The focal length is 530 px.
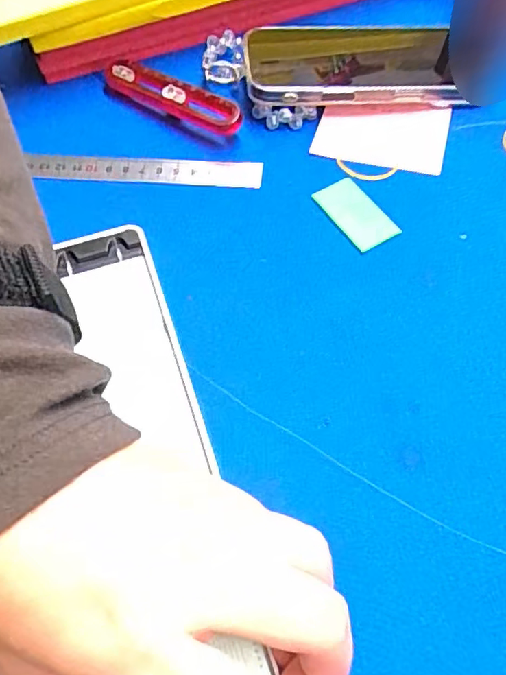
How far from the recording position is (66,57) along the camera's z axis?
35.3 centimetres

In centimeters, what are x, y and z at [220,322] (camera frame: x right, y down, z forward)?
(-1.6, -0.7, 26.7)

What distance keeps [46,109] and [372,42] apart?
0.247 m

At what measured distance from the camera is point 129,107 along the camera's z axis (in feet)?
1.154

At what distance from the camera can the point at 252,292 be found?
10.77 inches

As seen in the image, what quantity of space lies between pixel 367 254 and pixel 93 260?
0.143 metres

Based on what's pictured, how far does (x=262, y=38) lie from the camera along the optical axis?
0.375 m

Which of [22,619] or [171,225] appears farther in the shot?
[171,225]

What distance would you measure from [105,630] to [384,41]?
1.419 ft

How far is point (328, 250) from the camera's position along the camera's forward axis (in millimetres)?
283

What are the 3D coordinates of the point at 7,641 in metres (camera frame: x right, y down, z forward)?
(-0.062, 0.076, 0.135)

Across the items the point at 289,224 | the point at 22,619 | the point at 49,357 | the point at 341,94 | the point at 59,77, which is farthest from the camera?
the point at 59,77

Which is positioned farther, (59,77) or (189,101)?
(59,77)

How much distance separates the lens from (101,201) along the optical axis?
314mm

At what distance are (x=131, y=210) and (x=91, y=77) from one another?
0.124 metres

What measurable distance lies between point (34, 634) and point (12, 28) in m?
0.330

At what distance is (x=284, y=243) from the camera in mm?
286

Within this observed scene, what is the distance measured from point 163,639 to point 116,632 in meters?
0.012

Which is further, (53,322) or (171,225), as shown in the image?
(171,225)

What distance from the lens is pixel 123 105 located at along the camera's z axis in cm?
35.3

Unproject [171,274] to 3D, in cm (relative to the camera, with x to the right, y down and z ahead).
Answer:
(-4.3, -3.3, 27.9)

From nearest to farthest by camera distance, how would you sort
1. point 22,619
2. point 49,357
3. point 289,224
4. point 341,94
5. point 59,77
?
point 22,619 → point 49,357 → point 289,224 → point 341,94 → point 59,77

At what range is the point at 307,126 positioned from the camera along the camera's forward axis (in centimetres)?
33.1
